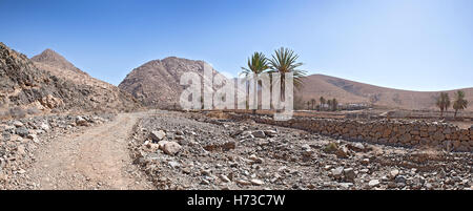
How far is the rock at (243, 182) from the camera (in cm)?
603.5
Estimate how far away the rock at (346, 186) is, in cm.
640.0
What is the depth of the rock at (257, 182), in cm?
611.5
